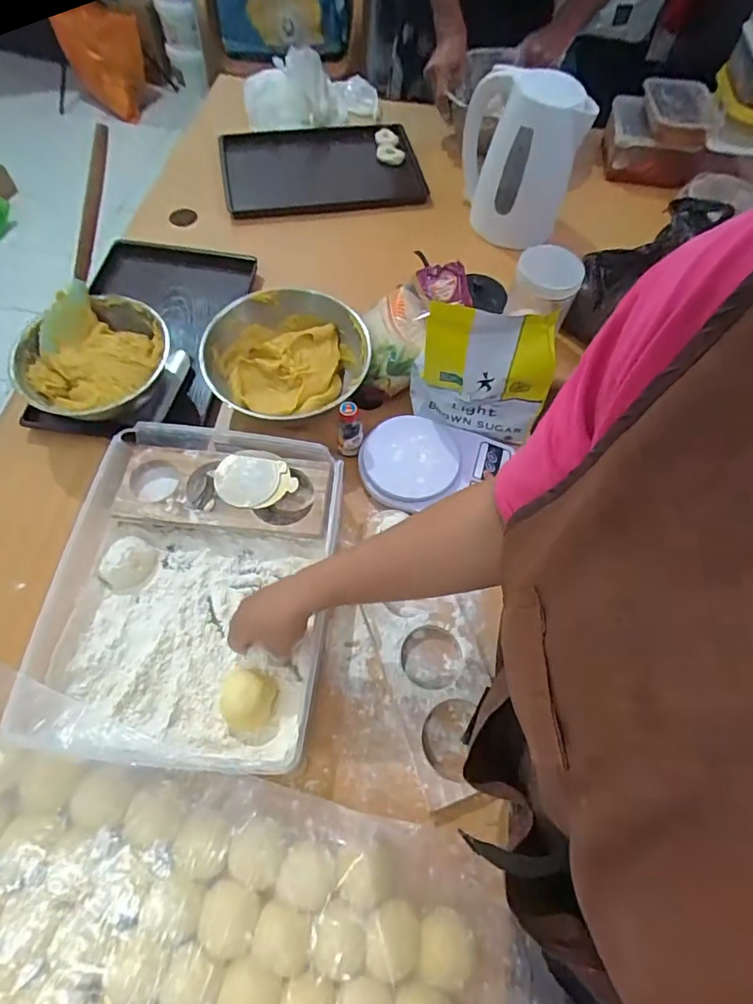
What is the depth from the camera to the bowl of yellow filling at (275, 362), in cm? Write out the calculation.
Edges: (198, 355), (371, 355)
Physical span parallel to the image plane ≈ 23.7 cm
Span in the image = 371 − 198 = 173 px
Focal length ≈ 500 px
Depth = focal length × physical span ÷ span in the image = 500 × 23.7 ÷ 173 = 68.5 cm
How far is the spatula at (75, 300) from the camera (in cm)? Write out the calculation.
Edges: (108, 127), (44, 355)
Physical span parallel to the image plane ≈ 30.1 cm
Span in the image = √((108 − 44)² + (355 − 127)²) = 237 px
Depth = focal length × physical span ÷ span in the image = 500 × 30.1 ÷ 237 = 63.5 cm
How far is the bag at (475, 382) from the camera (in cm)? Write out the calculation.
Edges: (411, 373), (555, 373)
Physical span parallel to the image plane ≈ 17.5 cm
Span in the image = 555 − 411 = 144 px
Depth = focal length × physical span ÷ span in the image = 500 × 17.5 ÷ 144 = 60.8 cm
